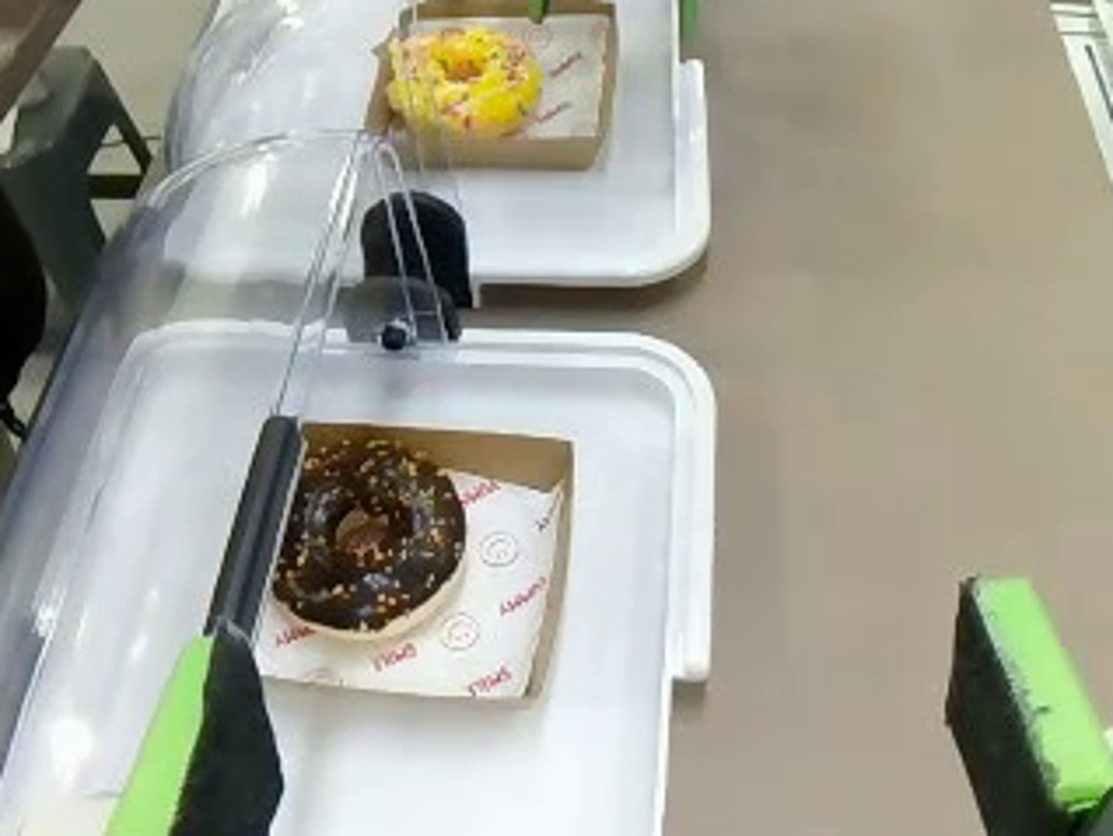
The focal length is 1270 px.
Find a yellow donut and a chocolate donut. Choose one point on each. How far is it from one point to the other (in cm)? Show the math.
Yellow donut: pixel (456, 78), depth ≈ 76.8 cm
Chocolate donut: pixel (379, 526), depth ≈ 54.9 cm
Difference in the image plane ≈ 23.1 cm
Depth difference = 76.8 − 54.9 = 21.9 cm
Straight-line distance = √(difference in the image plane² + depth difference²) = √(23.1² + 21.9²) = 31.8 cm
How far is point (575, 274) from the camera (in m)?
0.649
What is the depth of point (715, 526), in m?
0.570
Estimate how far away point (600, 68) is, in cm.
78.7
